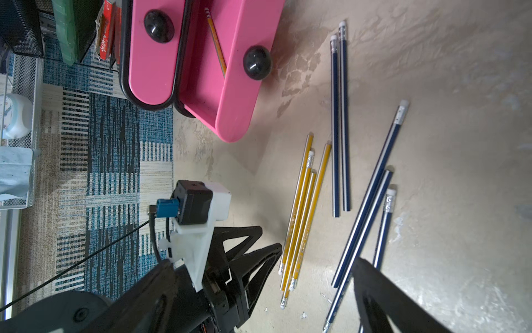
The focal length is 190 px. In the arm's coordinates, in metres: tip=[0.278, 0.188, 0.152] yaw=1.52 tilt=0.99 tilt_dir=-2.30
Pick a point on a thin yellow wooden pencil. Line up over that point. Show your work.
Thin yellow wooden pencil: at (311, 135)
Where the gripper would land: (371, 230)
Gap right in the picture ≈ -0.064 m
Gap up in the picture ≈ 0.098 m
Picture right, in the arm's axes = (cos(yaw), sin(yaw)) = (cos(1.52), sin(1.52)) = (0.051, 0.999)
Picture up, in the arm's axes = (-sin(yaw), cos(yaw)) = (-0.999, 0.051)
Move = gap right × picture right + gap up × picture up = -0.064 × (0.051, 0.999) + 0.098 × (-0.999, 0.051) = (-0.101, -0.059) m
New position = tip + move = (0.278, 0.188) + (-0.101, -0.059) = (0.177, 0.129) m
Length of the move = √((-0.101)² + (-0.059)²) = 0.117 m
Lined up to begin with (within 0.02 m)? 0.117 ≥ 0.02, so no
